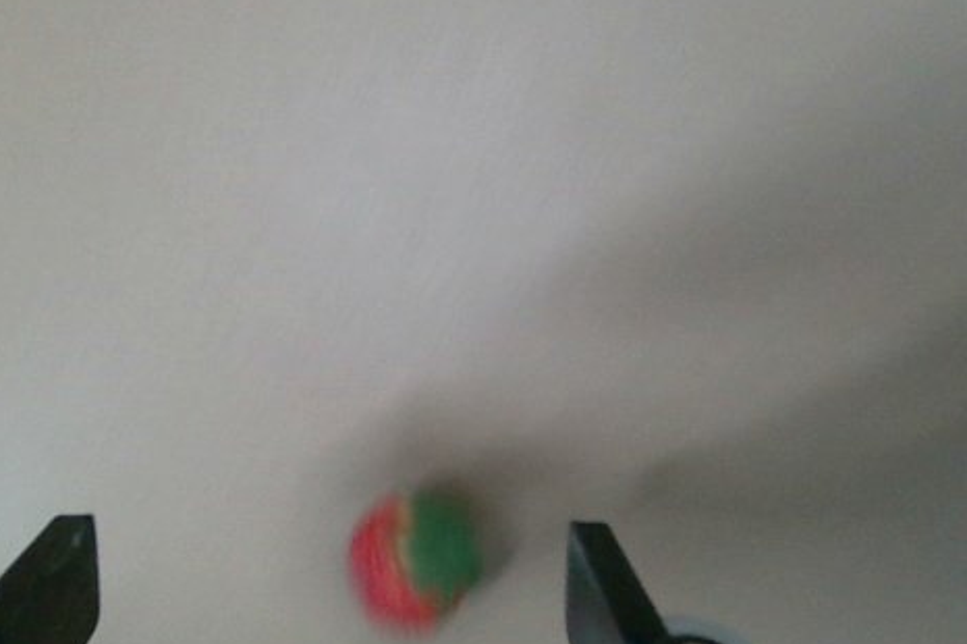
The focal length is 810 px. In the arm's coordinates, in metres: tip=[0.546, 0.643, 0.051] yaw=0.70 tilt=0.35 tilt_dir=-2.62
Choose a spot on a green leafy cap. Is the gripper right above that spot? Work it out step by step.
Green leafy cap: pixel (445, 543)
Spot straight below the gripper: (416, 457)
Offset right in the image ~ 0.011 m
Offset up in the image ~ -0.018 m
Image right, in the arm's axes = (cos(yaw), sin(yaw)) = (cos(0.70), sin(0.70)) = (0.765, 0.644)
Image up, in the arm's axes = (-sin(yaw), cos(yaw)) = (-0.644, 0.765)
Move = offset right * image right + offset up * image up = 0.011 * (0.765, 0.644) + (-0.018) * (-0.644, 0.765) = (0.020, -0.007) m
New position = tip + move = (0.546, 0.643) + (0.020, -0.007) = (0.566, 0.636) m
Distance to move = sqrt(0.020**2 + (-0.007)**2) = 0.021 m
Lined up (within 0.02 m)? 0.021 >= 0.02, so no
